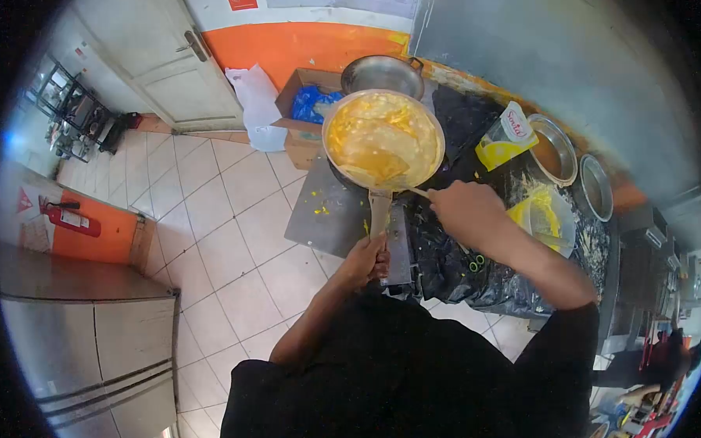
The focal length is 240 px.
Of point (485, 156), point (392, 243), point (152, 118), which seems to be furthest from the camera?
point (152, 118)

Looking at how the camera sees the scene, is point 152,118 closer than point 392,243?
No

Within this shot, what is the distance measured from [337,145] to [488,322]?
1467 mm

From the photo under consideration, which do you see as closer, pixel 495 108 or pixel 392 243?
pixel 392 243

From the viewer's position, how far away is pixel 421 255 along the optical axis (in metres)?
0.692

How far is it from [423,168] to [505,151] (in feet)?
1.105

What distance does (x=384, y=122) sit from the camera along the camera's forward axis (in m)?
0.583

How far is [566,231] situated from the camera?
1.515 ft

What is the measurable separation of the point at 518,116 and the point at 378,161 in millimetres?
456

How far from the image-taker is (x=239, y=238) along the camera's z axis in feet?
5.060

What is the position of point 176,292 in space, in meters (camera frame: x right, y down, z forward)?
(-1.228, 0.496, 1.302)

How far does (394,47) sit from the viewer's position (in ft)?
2.492

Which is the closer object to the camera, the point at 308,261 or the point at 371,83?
the point at 371,83

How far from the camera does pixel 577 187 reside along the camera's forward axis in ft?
2.389

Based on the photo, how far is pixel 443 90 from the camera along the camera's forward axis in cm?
80.8

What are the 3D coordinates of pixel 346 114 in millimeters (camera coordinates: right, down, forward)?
(-12, -274, 587)

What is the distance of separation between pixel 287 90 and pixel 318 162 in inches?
21.99

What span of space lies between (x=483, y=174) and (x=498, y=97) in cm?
38.8

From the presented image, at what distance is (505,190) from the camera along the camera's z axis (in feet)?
2.400

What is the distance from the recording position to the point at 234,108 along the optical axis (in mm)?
1258

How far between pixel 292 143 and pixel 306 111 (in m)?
0.232

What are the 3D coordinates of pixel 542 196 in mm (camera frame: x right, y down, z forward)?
(527, -70, 504)

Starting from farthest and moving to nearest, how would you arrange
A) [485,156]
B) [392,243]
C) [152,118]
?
[152,118] > [485,156] > [392,243]
